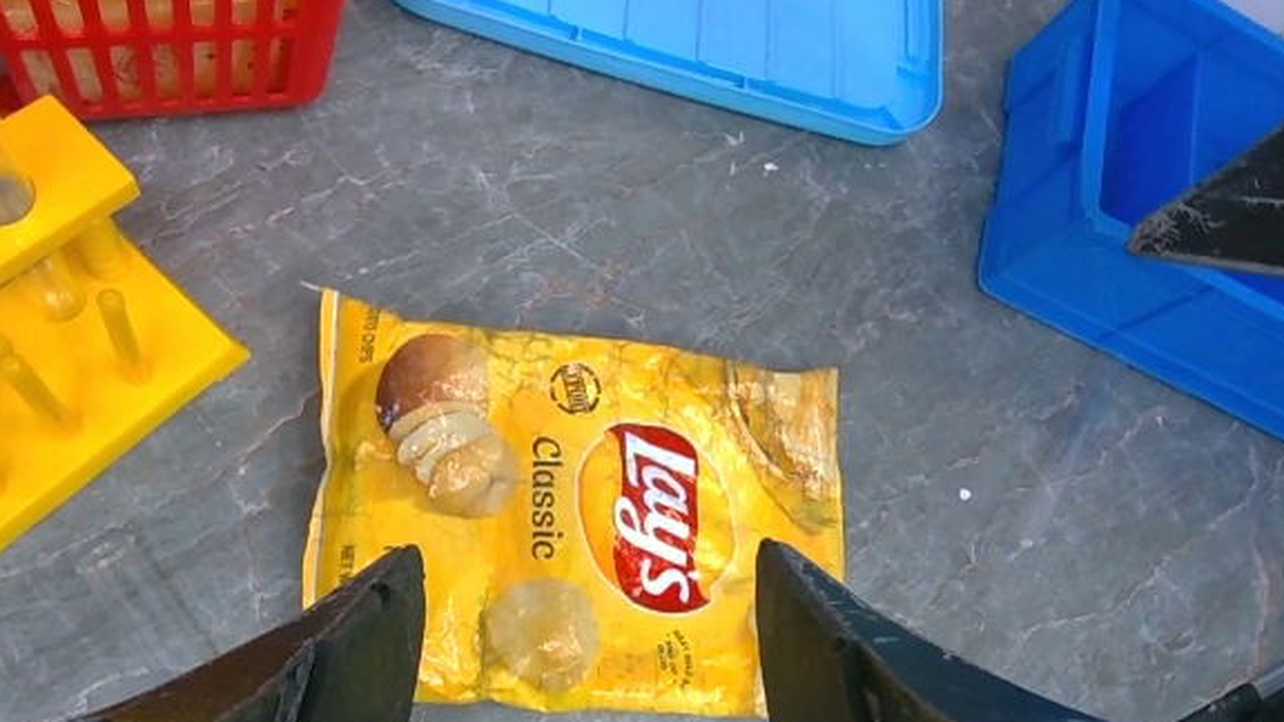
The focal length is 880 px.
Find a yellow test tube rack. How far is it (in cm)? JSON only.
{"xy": [18, 379], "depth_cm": 26.9}
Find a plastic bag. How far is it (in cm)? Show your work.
Location: (589, 486)
Endpoints: (319, 492), (841, 531)
Size in the image = sqrt((841 - 319)^2 + (531 - 492)^2) = 523 px
Real size ≈ 23.8 cm
Distance = focal length * real size / size in the image = 880 * 23.8 / 523 = 40.0 cm
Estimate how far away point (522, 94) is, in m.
0.44
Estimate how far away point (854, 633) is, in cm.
10.2
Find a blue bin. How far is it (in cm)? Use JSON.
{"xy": [1149, 83], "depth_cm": 54.6}
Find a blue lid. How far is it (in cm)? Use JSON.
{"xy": [801, 23], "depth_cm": 50.1}
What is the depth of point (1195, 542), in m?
0.50
